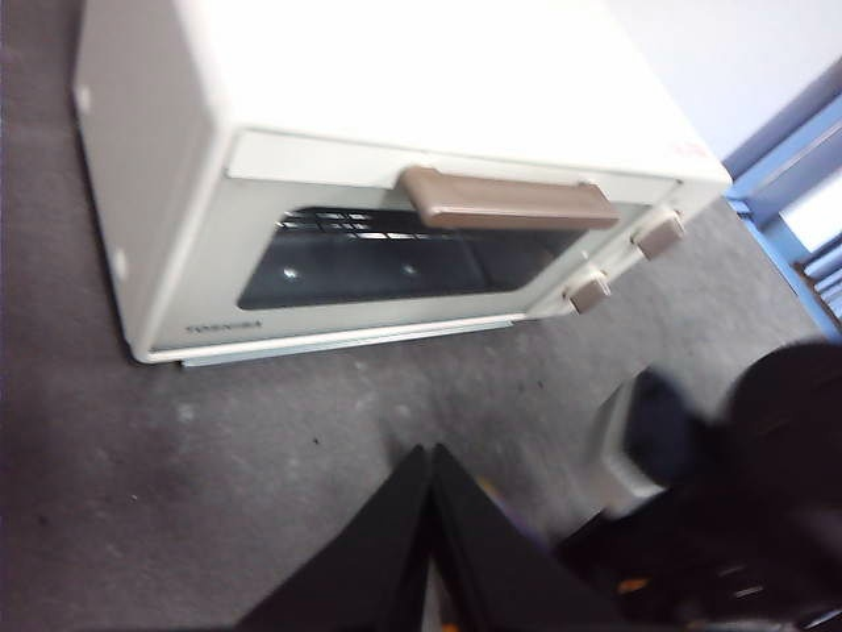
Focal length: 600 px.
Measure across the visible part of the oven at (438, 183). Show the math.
Actual size ≈ 41.1 cm
Opposite edges: (91, 183), (729, 183)
Size in the image = 729 - 91 = 638 px
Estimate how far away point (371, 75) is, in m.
0.255
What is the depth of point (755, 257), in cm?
93.0
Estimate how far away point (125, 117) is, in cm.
29.5
